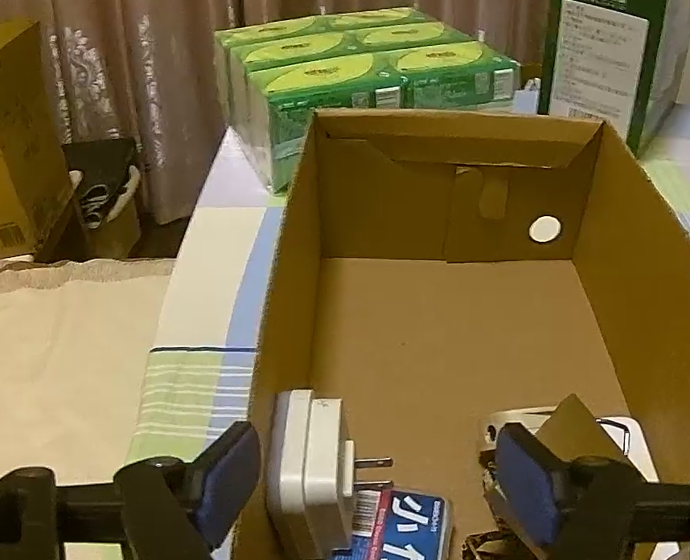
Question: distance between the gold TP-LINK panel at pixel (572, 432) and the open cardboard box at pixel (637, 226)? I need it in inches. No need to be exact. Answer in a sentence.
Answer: Measured in 3D, the distance from the gold TP-LINK panel at pixel (572, 432) to the open cardboard box at pixel (637, 226) is 6 inches.

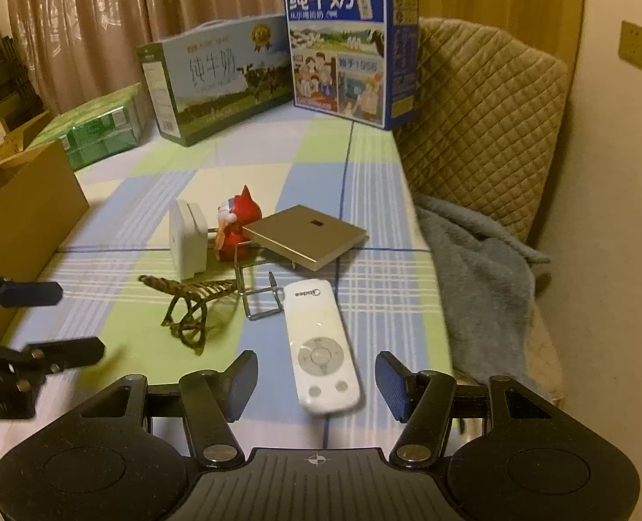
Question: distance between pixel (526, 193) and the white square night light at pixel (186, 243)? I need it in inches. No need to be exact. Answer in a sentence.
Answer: Measured in 3D, the distance from pixel (526, 193) to the white square night light at pixel (186, 243) is 29 inches.

